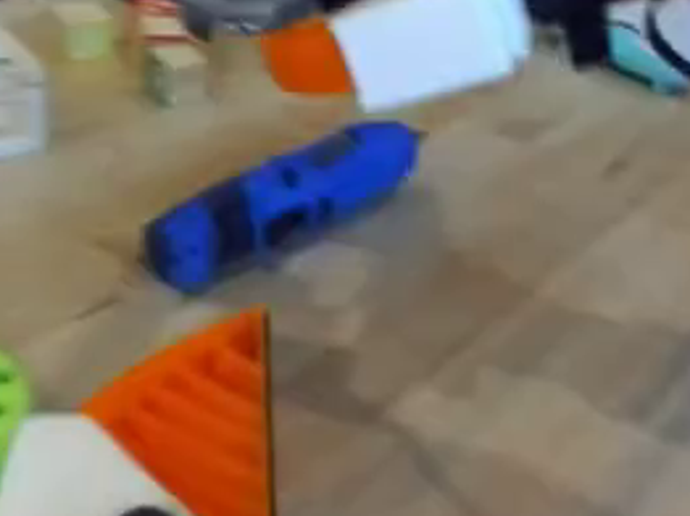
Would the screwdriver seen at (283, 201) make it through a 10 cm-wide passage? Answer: yes
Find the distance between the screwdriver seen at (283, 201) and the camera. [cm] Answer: 51.2 cm
